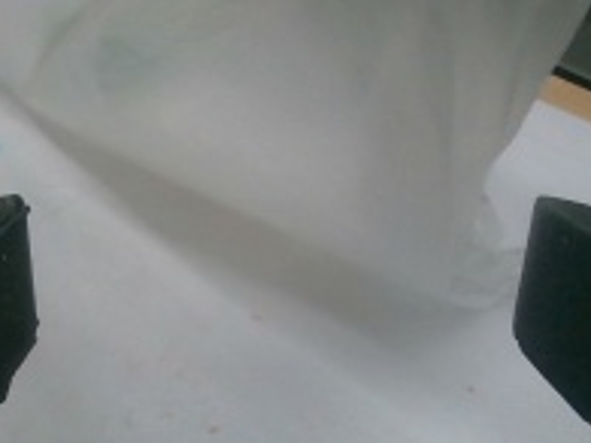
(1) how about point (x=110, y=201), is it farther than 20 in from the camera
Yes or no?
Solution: No
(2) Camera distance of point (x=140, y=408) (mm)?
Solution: Approximately 187 mm
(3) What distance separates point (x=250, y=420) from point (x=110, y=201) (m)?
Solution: Approximately 0.104 m
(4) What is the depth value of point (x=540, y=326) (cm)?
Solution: Approximately 9.9 cm
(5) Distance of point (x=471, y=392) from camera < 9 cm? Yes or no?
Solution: No
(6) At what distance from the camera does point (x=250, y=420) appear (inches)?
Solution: Approximately 7.6 in
